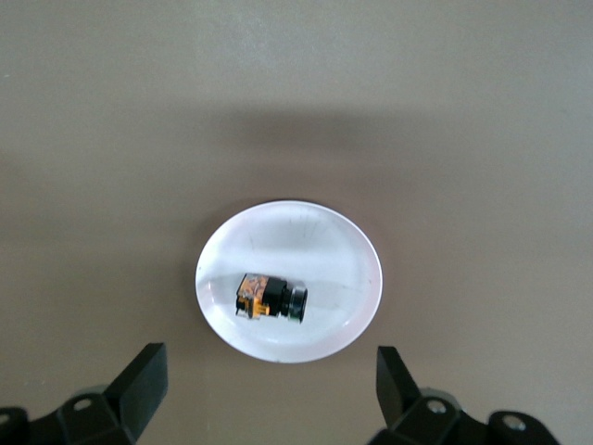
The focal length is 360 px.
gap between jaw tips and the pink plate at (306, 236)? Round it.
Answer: 20 centimeters.
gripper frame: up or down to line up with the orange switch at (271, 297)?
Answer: Down.
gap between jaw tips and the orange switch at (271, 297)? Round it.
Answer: 18 centimeters.
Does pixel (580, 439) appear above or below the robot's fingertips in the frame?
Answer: Below.
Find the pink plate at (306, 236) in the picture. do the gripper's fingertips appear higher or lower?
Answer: Lower.
